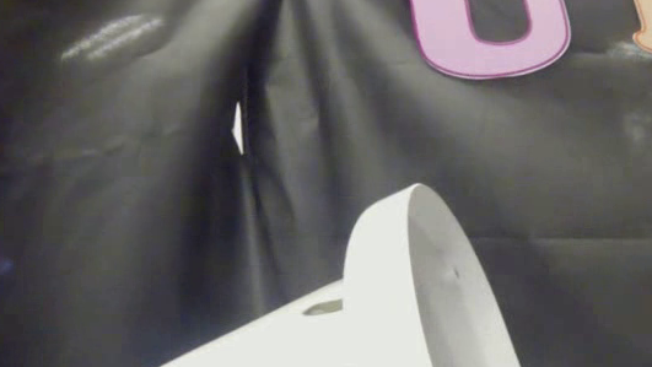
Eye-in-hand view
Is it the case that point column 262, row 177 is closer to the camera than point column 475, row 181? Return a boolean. False
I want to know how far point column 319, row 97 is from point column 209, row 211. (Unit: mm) My estimate is 315 mm.
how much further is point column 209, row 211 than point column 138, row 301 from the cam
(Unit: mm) 129 mm.
